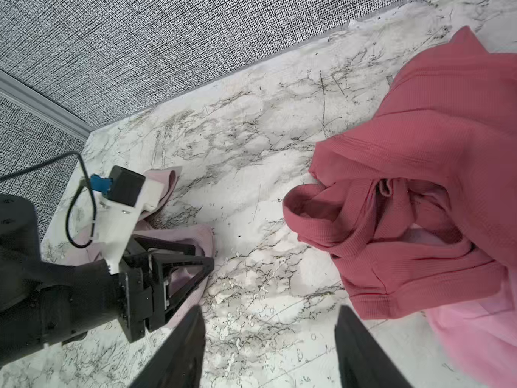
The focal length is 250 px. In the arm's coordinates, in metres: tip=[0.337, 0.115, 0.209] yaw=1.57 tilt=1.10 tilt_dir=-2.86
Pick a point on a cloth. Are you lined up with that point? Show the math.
Cloth: at (474, 160)
Going straight down, the gripper lands at: (364, 335)
Offset right in the picture ≈ 0.109 m
Offset up in the picture ≈ 0.091 m
Picture right, in the arm's axes = (cos(yaw), sin(yaw)) = (cos(1.57), sin(1.57)) = (0.001, 1.000)
Picture up, in the arm's axes = (-sin(yaw), cos(yaw)) = (-1.000, 0.001)
Move = offset right × picture right + offset up × picture up = 0.109 × (0.001, 1.000) + 0.091 × (-1.000, 0.001) = (-0.091, 0.109) m
Goal = tip + move = (0.337, 0.115) + (-0.091, 0.109) = (0.246, 0.224) m
Length of the move = √((-0.091)² + 0.109²) = 0.142 m
Lined up (within 0.02 m)? 0.142 ≥ 0.02, so no
